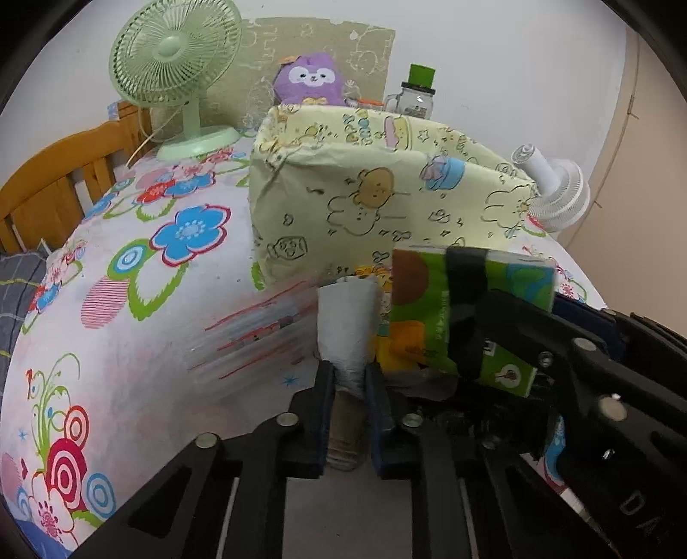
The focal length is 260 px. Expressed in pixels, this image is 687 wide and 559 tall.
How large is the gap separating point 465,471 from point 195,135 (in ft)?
1.86

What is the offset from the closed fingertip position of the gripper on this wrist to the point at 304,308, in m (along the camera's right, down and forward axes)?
(-0.023, -0.030, 0.014)

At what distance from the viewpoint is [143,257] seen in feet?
0.60

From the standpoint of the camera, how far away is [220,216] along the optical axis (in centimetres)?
23.0

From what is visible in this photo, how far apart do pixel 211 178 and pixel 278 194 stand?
0.25 meters

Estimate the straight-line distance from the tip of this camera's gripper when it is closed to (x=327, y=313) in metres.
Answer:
0.03

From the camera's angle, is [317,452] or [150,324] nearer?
[317,452]

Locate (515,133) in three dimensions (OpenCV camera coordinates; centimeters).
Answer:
(55.0, -54.2, 59.8)

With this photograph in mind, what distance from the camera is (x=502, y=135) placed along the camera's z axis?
1.985 ft

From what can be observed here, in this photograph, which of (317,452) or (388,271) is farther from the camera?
(388,271)

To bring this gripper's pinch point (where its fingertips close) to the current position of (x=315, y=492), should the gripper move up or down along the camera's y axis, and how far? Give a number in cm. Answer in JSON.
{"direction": "down", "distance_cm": 5.5}

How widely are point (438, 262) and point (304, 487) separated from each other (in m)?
0.12

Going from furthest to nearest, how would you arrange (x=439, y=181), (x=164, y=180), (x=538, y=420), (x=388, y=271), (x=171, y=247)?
1. (x=164, y=180)
2. (x=171, y=247)
3. (x=388, y=271)
4. (x=439, y=181)
5. (x=538, y=420)

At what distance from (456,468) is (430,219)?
13.5 centimetres

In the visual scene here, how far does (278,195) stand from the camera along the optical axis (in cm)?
11.8

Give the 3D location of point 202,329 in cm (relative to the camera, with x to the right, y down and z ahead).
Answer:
(-7.3, 1.4, 11.8)

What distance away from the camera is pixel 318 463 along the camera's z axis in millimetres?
63

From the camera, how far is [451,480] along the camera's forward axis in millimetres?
49

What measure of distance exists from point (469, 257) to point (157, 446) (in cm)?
17.4

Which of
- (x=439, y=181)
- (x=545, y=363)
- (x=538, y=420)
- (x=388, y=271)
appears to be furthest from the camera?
(x=388, y=271)

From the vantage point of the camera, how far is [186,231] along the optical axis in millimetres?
211

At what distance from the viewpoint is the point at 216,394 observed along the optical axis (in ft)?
0.41

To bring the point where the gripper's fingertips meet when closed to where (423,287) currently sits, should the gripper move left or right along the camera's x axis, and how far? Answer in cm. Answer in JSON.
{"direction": "right", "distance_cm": 3.3}

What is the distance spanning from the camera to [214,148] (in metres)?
0.36

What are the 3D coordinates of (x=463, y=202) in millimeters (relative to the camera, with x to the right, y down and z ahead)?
(73, -61, 145)

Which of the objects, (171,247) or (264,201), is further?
(171,247)

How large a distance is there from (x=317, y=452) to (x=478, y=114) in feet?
2.77
